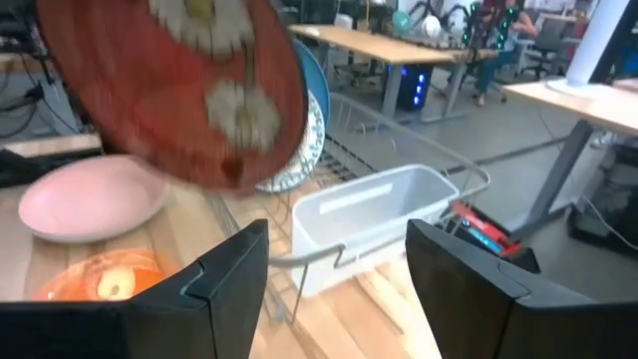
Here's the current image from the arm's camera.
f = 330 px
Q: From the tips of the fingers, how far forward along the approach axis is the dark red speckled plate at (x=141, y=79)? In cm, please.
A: 15.8 centimetres.
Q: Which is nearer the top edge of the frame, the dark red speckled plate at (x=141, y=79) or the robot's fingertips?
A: The dark red speckled plate at (x=141, y=79).
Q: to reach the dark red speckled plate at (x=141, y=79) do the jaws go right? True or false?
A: False.
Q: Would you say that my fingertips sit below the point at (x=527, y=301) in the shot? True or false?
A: False.
